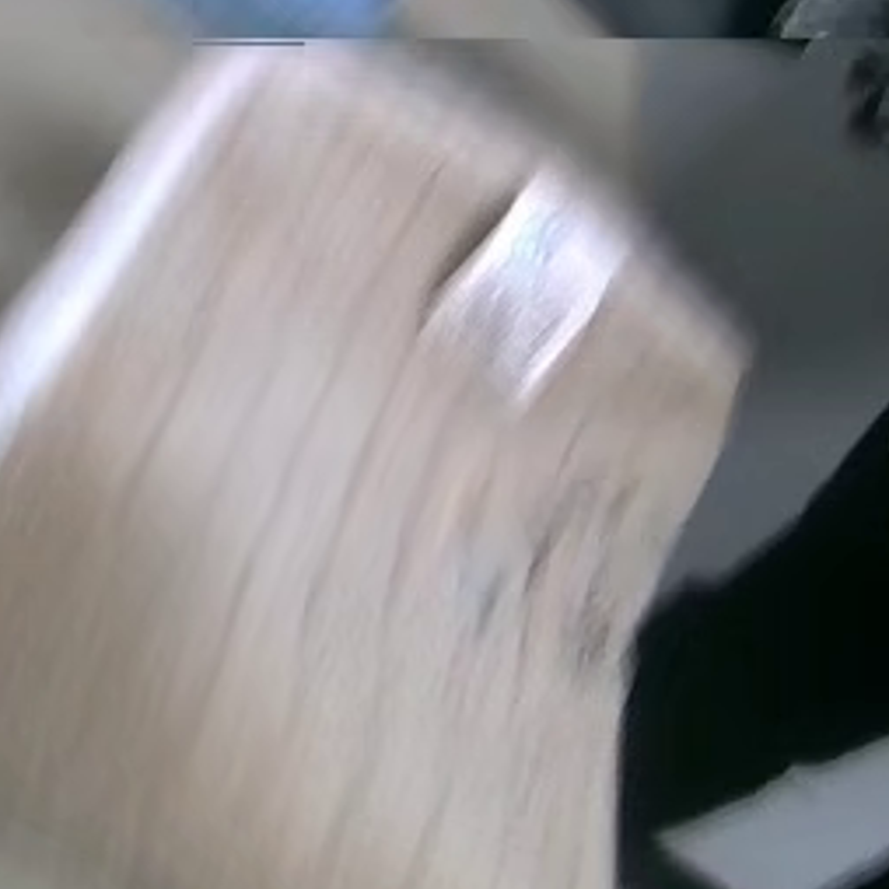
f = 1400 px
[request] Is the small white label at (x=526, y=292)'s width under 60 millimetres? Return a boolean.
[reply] True
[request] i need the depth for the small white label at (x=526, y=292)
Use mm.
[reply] 249 millimetres
